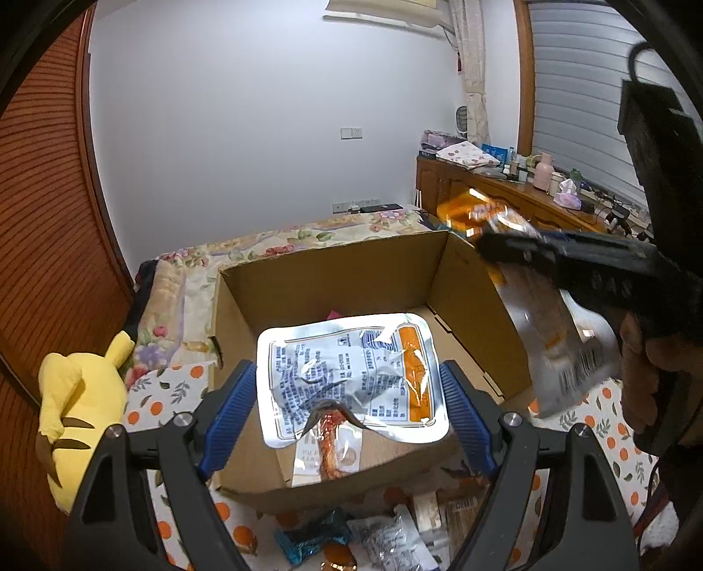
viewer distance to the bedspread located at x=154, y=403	25.9 cm.
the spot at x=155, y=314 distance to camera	66.7 cm.
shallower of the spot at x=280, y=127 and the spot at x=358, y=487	The spot at x=358, y=487.
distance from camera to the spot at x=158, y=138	127.5 cm.
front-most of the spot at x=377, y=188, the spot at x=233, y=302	The spot at x=233, y=302.
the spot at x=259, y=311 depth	32.0 cm.
